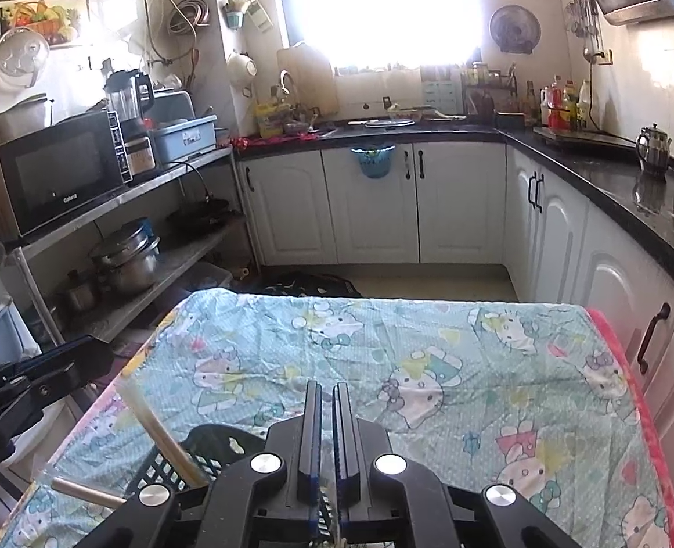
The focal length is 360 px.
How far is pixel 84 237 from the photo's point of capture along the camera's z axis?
1160mm

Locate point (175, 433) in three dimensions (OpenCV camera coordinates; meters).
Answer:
(-0.206, 0.199, 0.387)

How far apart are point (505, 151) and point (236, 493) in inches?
62.57

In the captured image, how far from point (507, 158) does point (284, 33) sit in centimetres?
146.7

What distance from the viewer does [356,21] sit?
1715 millimetres

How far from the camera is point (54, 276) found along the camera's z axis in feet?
3.307

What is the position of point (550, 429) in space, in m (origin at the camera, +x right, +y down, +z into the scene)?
(0.242, 0.167, 0.318)

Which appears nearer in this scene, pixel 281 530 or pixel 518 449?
pixel 281 530

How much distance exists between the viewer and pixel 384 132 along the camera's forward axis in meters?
1.465

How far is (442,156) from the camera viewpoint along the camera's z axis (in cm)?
142.9

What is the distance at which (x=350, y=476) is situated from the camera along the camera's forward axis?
72 mm

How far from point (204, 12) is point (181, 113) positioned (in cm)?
64.1

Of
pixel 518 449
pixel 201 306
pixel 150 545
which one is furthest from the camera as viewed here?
pixel 201 306

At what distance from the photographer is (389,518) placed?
62mm

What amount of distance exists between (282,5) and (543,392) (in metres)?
2.351

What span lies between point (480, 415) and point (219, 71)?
1.986 metres

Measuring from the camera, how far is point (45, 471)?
0.317 metres

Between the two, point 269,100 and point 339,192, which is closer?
point 339,192

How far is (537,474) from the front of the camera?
276 millimetres

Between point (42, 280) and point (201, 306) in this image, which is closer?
point (201, 306)

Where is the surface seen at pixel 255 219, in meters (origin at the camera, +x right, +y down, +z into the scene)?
(-0.416, -0.283, 1.780)

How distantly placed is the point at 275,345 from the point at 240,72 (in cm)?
179.3

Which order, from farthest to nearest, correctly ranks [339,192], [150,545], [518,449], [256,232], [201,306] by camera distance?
[256,232] > [339,192] > [201,306] > [518,449] > [150,545]
